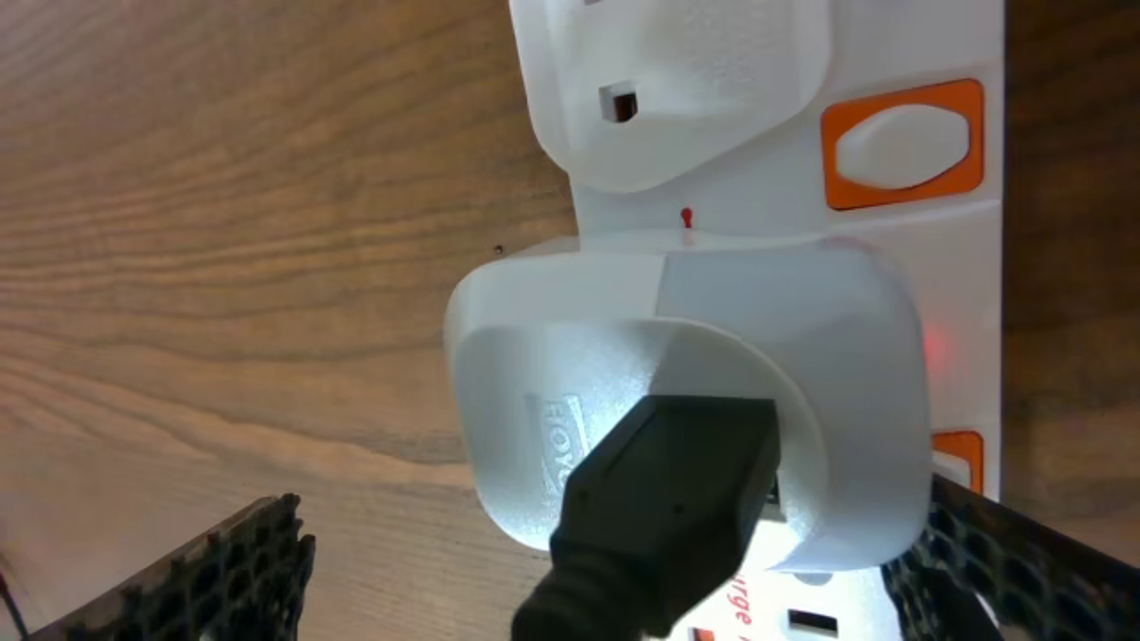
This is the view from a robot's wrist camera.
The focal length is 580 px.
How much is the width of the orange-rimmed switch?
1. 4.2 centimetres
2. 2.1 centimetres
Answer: 2
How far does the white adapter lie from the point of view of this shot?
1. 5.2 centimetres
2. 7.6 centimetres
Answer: 2
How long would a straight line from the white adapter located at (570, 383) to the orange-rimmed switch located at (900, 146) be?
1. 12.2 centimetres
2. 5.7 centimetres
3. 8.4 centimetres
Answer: 2
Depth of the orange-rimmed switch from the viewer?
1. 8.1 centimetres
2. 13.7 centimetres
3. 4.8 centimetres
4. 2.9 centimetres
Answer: 1
